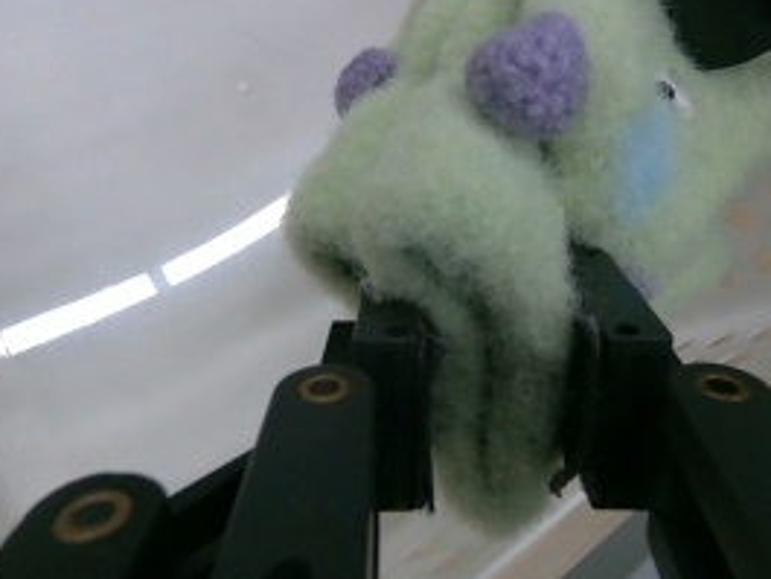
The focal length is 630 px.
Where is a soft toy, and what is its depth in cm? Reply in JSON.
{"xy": [542, 135], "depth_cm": 8.6}
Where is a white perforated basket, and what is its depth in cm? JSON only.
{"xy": [85, 45], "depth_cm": 18.3}
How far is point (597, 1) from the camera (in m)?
0.09
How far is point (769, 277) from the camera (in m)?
0.18
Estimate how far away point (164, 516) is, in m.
0.06
